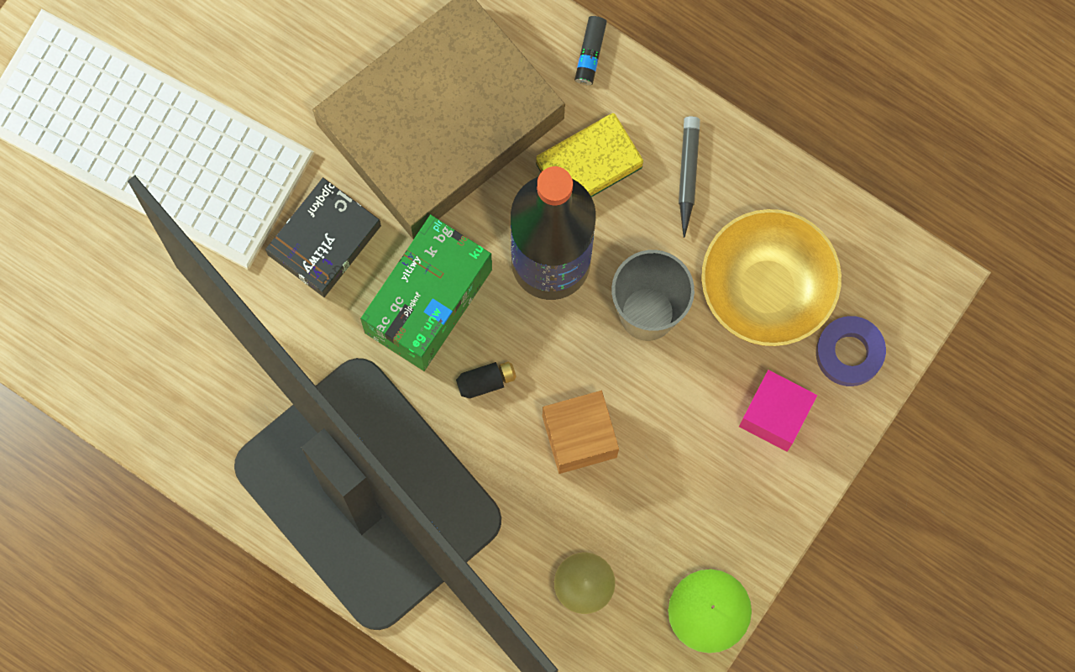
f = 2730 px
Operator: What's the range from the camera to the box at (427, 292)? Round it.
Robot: ~2.5 m
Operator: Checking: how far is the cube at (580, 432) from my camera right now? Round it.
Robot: ~2.5 m
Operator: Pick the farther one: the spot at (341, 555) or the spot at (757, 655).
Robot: the spot at (757, 655)
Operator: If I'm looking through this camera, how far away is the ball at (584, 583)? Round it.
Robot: ~2.5 m
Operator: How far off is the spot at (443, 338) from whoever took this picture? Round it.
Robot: ~2.6 m
